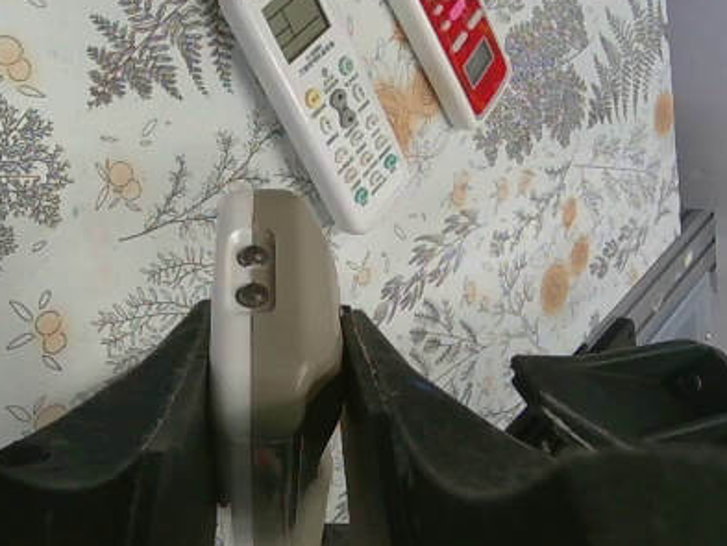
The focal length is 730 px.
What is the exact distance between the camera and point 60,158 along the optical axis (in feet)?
0.807

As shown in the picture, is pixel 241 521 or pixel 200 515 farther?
pixel 241 521

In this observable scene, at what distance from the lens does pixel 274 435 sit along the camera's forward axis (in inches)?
4.45

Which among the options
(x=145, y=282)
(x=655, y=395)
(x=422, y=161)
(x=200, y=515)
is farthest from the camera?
(x=422, y=161)

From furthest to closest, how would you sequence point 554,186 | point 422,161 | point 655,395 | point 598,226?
point 598,226 > point 554,186 > point 422,161 > point 655,395

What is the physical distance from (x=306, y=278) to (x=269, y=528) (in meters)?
0.049

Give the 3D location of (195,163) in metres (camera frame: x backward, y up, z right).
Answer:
(-0.289, 0.044, -0.069)

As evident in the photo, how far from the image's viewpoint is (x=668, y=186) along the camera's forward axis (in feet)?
2.189

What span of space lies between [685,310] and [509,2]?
42.0 cm

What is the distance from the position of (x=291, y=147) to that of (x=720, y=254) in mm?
585

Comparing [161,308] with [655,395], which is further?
[161,308]

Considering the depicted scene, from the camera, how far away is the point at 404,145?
387mm

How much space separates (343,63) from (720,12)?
47.0 cm

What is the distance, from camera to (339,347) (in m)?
0.122

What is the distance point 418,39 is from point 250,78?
0.349ft

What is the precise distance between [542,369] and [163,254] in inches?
6.53

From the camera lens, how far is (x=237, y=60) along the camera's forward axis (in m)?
0.297

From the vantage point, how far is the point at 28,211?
24.1 cm

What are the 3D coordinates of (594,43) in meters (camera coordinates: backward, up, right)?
(-0.530, 0.165, 0.165)

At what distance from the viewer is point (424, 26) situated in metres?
0.362

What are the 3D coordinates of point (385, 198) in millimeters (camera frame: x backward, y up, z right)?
(-349, 35, 10)

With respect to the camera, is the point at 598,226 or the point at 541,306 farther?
the point at 598,226

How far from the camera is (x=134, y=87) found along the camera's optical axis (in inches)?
10.38
